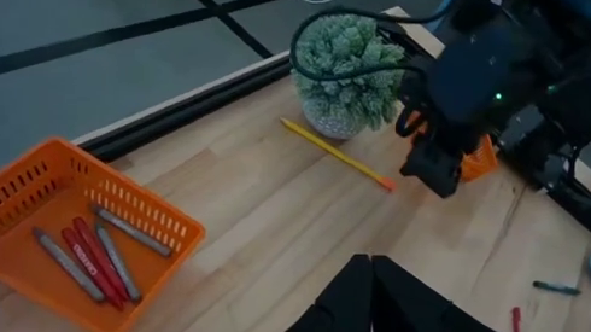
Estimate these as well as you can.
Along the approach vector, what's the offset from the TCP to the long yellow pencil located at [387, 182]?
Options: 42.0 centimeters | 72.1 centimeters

42.0 centimeters

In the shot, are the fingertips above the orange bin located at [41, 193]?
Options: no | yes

no

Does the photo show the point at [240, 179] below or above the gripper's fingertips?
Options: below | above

above

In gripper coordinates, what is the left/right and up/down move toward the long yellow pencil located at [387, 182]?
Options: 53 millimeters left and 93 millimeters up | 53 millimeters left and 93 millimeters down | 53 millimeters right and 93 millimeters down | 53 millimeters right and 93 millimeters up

53 millimeters right and 93 millimeters down

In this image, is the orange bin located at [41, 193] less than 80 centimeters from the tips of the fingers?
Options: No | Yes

Yes

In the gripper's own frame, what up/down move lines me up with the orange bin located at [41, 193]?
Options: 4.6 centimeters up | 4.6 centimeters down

4.6 centimeters down

